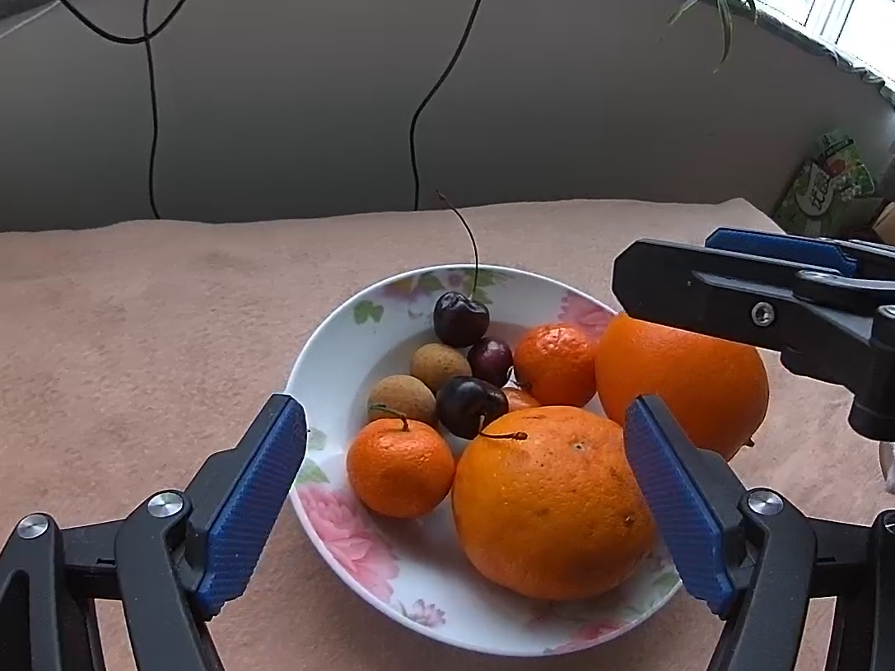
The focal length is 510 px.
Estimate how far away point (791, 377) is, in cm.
28.0
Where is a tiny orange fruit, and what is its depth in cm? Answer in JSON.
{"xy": [399, 460], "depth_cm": 15.1}
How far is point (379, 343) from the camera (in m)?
0.213
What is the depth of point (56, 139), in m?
0.307
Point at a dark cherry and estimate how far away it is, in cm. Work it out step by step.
Pixel: (459, 315)
Edges: (434, 309), (484, 332)
Apparent size = sqrt((484 - 434)^2 + (332 - 309)^2) = 55 px
Physical size: about 2.4 cm
Distance = focal length * physical size / apparent size = 510 * 2.4 / 55 = 22.3 cm
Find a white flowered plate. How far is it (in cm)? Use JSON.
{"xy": [408, 568], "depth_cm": 14.5}
